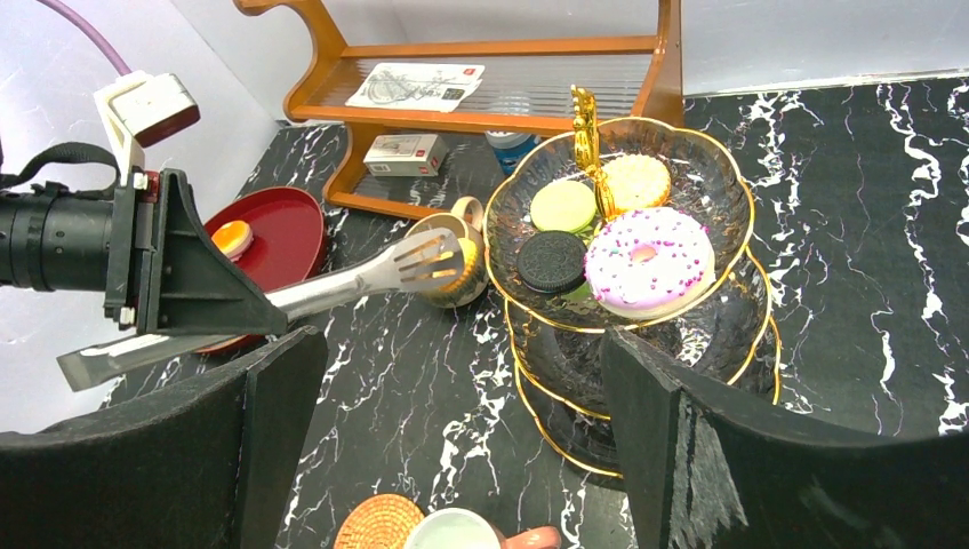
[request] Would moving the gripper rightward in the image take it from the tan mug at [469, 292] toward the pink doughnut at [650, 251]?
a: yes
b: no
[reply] a
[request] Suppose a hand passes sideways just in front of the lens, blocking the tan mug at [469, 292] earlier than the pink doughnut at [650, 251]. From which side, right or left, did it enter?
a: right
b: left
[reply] b
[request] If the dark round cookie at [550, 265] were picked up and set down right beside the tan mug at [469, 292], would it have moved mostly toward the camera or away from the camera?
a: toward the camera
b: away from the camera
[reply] b
